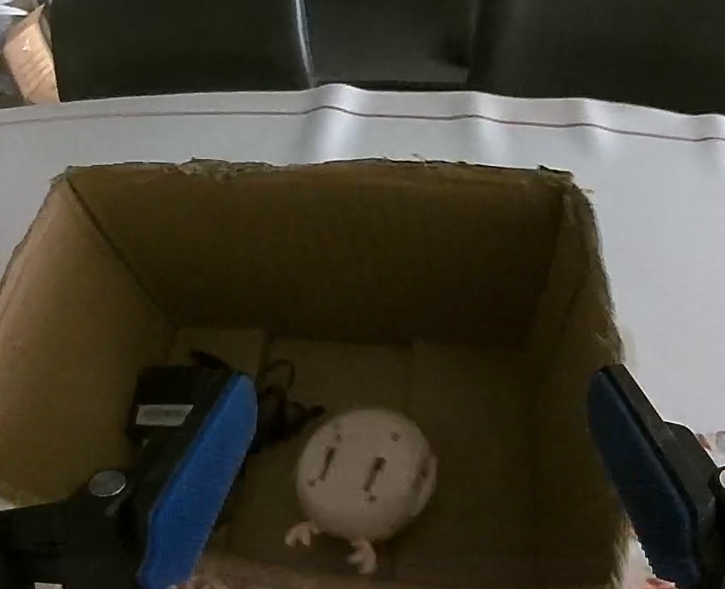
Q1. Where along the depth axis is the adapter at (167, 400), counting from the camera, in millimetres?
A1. Roughly 279 mm.

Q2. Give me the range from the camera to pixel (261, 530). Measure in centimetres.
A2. I'd say 27 cm.

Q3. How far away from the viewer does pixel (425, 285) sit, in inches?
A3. 10 in or so.

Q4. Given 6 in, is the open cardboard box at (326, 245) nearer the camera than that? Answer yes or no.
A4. no

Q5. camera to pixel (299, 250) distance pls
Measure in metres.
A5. The depth is 0.25 m.

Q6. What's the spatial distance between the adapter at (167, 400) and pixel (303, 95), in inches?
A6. 12 in or so.

